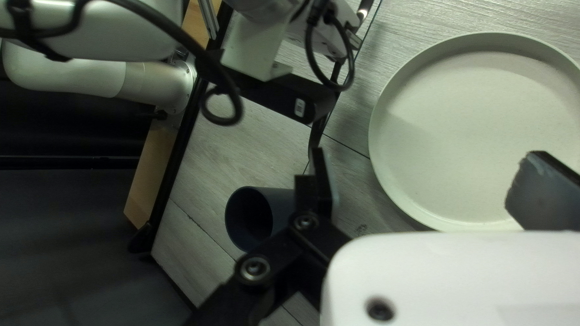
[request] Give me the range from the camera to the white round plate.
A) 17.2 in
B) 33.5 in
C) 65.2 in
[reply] A
